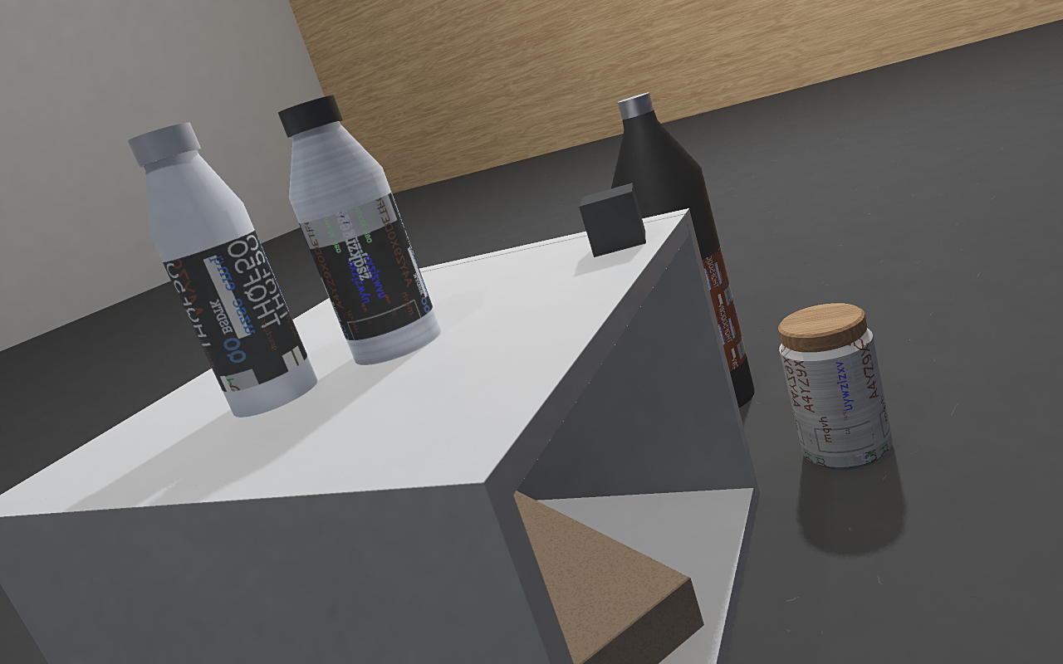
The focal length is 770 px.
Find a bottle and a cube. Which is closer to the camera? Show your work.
Bottle: at (356, 236), depth ≈ 39.7 cm
Cube: at (613, 220), depth ≈ 48.7 cm
Depths: 39.7 < 48.7
Answer: bottle
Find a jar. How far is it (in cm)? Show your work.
Location: (835, 386)
Opposite edges: (817, 306), (854, 468)
Size in the image = √((854 - 817)² + (468 - 306)²) = 166 px
Real size ≈ 12.9 cm
Depth = focal length · real size / size in the image = 770 · 12.9 / 166 = 59.8 cm
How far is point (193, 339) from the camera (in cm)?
207.7
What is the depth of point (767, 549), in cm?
54.8
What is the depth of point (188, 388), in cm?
49.8
